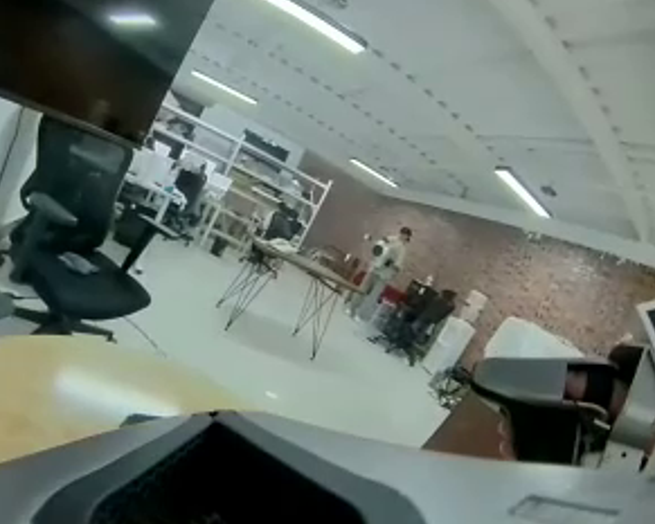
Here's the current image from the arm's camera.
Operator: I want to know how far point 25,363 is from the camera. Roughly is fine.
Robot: around 28 cm
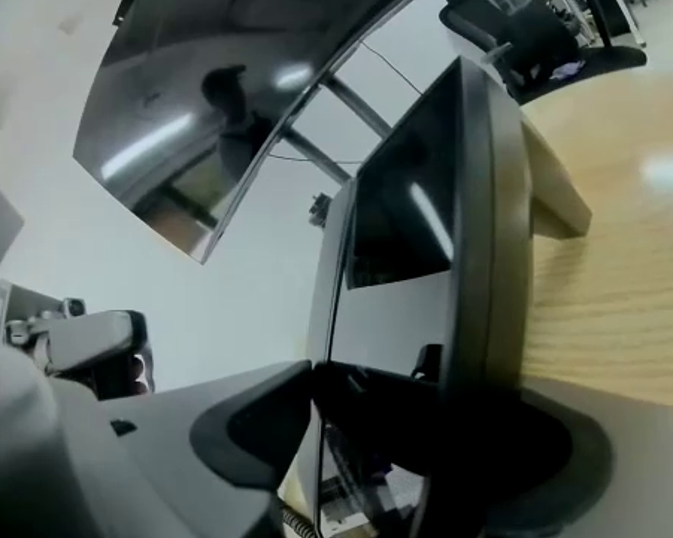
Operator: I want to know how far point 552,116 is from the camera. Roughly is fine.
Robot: around 11 cm
